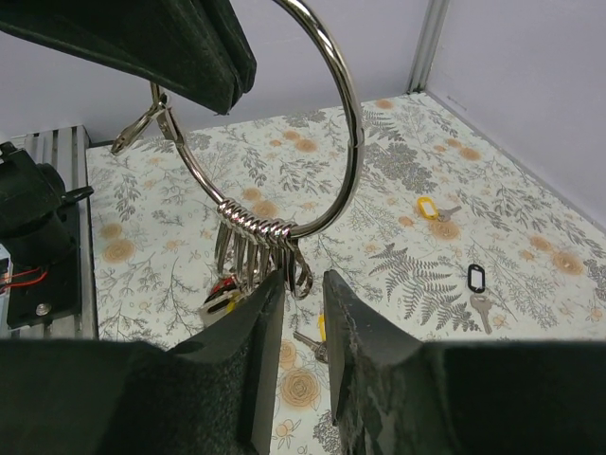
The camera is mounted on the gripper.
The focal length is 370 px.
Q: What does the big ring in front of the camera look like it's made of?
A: It looks like shiny, silver-coloured metal.
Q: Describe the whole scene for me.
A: A large shiny ring with a row of small metal loops hanging from it is close to the camera, among dark gripper parts. Below it is a pale surface printed with ferns and tan circles, where a few keys with coloured heads are lying. Plain pale walls are behind, and some dark equipment is at the left edge.
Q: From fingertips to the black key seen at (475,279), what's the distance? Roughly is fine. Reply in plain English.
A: Something like 0.40 m.
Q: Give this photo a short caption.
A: Large ring above scattered keys
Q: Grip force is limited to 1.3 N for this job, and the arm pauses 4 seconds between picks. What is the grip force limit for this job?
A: 1.3 N
